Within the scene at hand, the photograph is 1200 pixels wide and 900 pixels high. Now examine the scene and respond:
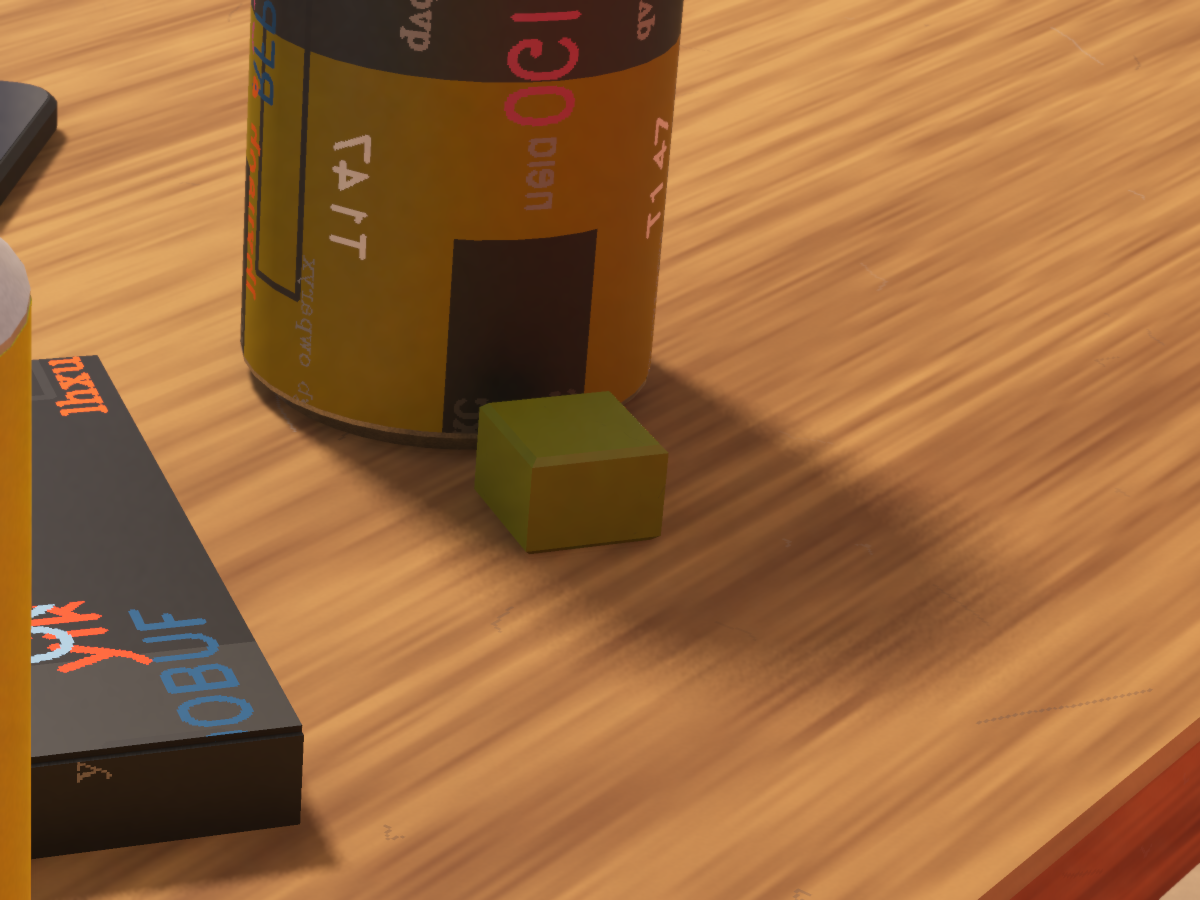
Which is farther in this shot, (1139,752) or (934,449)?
(934,449)

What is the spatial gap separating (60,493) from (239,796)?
0.078 m

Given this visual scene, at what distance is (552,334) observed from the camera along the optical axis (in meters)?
0.544

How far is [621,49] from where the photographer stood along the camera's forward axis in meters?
0.529

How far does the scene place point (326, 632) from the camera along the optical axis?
0.490m

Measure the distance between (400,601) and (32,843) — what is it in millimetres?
92

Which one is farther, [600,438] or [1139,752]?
[600,438]

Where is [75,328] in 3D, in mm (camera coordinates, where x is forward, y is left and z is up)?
(587, 96, 22)

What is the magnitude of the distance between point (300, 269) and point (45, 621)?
108 millimetres

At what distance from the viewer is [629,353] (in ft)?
1.840

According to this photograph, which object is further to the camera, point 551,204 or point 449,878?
point 551,204

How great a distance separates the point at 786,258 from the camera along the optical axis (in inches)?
25.43

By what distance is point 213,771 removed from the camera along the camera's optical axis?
43.1cm

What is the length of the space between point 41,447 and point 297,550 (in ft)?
0.143

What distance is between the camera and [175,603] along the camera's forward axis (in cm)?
46.3

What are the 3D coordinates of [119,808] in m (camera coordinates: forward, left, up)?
(0.428, 0.064, -0.048)

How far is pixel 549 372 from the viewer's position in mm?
547
